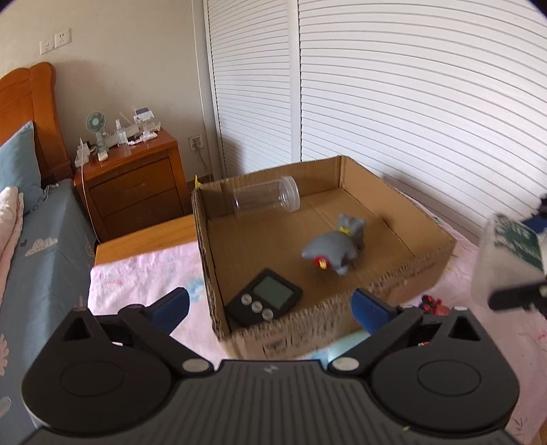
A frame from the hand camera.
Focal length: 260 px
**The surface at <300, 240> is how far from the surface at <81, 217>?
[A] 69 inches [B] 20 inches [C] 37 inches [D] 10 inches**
[C] 37 inches

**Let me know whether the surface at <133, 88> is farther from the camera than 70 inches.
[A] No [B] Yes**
[A] No

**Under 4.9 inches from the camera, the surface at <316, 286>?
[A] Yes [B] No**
[B] No

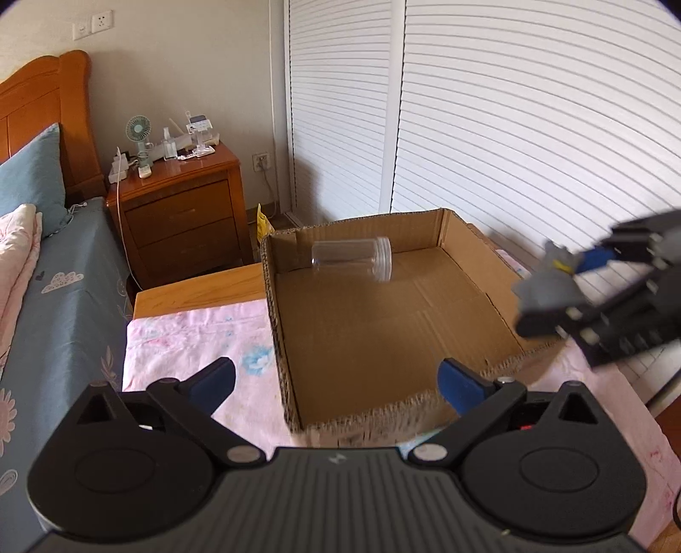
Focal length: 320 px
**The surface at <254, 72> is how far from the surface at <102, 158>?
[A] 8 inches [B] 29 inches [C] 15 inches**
[B] 29 inches

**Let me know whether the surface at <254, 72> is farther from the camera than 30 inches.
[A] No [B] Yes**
[B] Yes

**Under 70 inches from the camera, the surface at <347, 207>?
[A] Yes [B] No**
[A] Yes

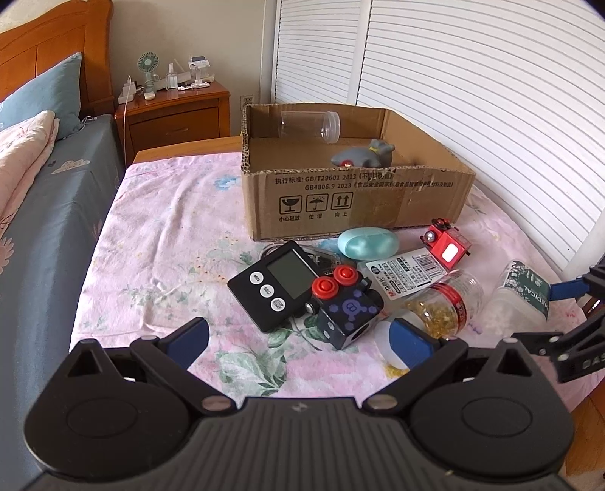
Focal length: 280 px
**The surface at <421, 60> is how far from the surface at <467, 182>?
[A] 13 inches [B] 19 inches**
[B] 19 inches

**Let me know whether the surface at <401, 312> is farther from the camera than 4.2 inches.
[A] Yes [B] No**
[A] Yes

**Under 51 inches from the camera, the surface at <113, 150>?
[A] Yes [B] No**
[A] Yes

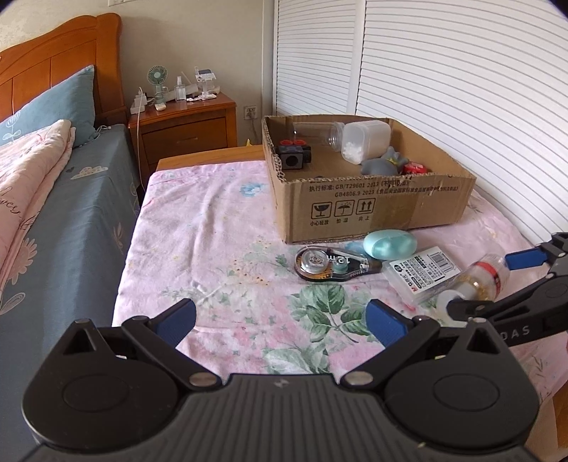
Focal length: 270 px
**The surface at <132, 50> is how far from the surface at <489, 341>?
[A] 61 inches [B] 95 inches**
[A] 61 inches

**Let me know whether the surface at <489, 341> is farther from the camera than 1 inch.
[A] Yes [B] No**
[A] Yes

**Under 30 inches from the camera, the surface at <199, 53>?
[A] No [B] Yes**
[A] No

